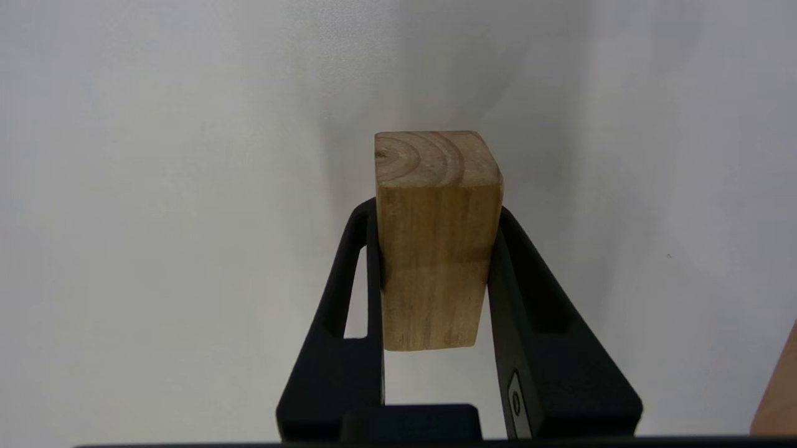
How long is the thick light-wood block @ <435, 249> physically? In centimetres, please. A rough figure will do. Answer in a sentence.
It's about 6 cm long.
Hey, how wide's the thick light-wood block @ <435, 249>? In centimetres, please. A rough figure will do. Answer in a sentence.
I'd put it at 3 cm.
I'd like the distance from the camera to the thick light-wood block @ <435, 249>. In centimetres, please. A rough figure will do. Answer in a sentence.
It's 10 cm away.
